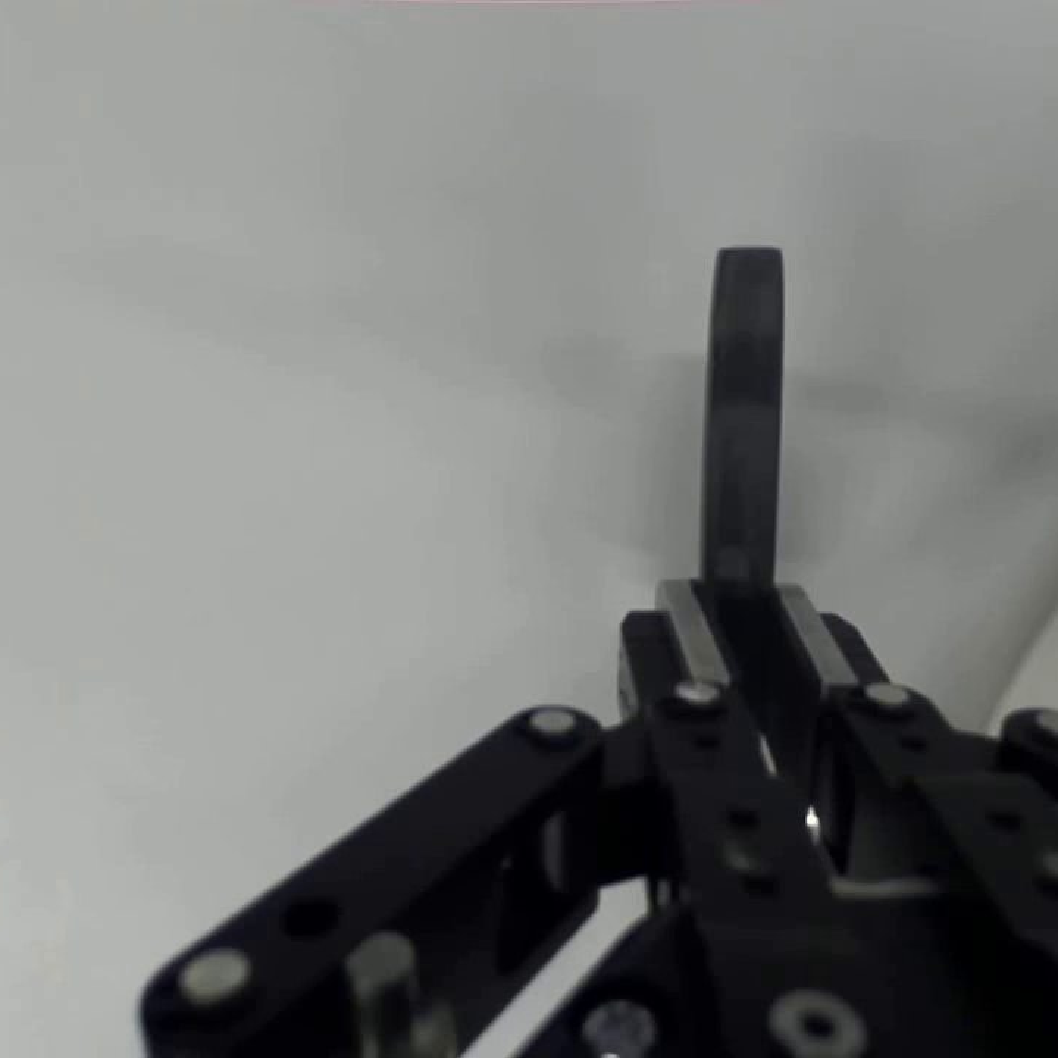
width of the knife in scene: 1.2 cm.
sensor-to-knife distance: 16.0 cm.
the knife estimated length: 5.3 cm.
